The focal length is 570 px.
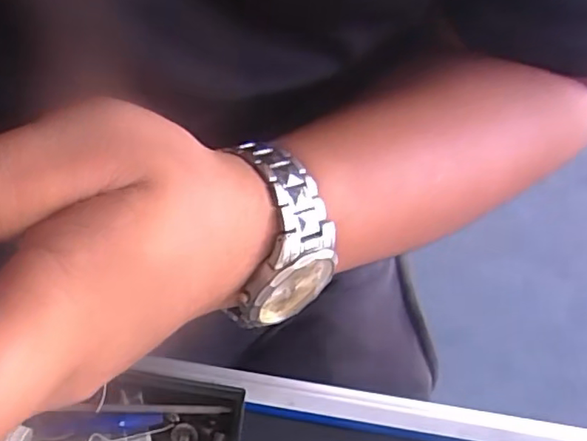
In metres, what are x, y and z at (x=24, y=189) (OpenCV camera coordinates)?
(-0.062, -0.007, 0.125)

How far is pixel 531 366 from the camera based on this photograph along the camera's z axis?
1398 millimetres

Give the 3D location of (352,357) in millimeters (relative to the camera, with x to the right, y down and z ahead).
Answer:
(38, 98, 408)

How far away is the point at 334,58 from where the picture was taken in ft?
0.87

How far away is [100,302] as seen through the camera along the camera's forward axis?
0.13 metres

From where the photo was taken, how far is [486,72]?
0.27 meters

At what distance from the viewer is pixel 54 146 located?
0.429 ft

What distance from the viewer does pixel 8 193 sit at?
12.4 cm

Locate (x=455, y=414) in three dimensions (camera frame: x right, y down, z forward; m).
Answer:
(0.092, 0.117, 0.348)

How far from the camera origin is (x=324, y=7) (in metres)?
0.24

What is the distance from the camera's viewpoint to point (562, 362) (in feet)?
4.59

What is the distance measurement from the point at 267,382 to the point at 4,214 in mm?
250

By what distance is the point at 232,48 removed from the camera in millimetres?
250
